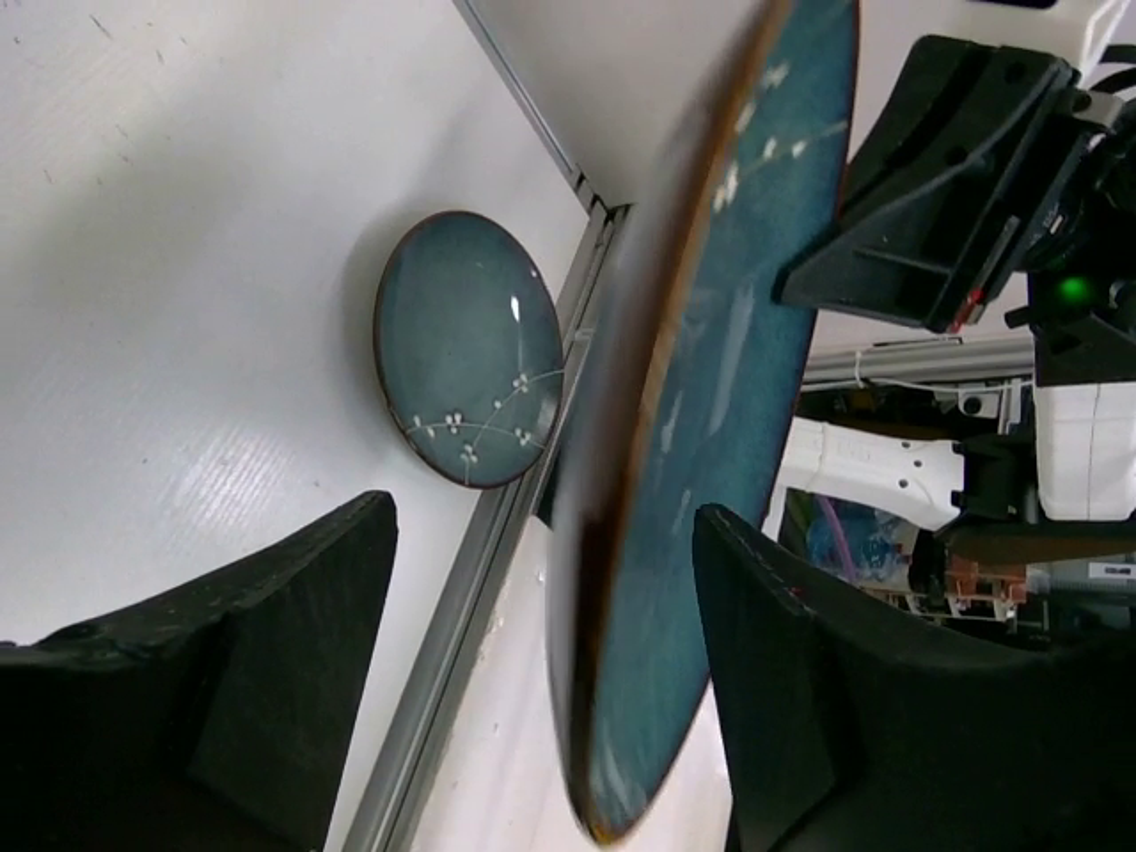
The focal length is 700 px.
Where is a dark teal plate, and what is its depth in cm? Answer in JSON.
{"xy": [467, 329], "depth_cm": 55.0}
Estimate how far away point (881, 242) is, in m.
0.26
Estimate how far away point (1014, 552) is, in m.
0.54
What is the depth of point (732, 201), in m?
0.17
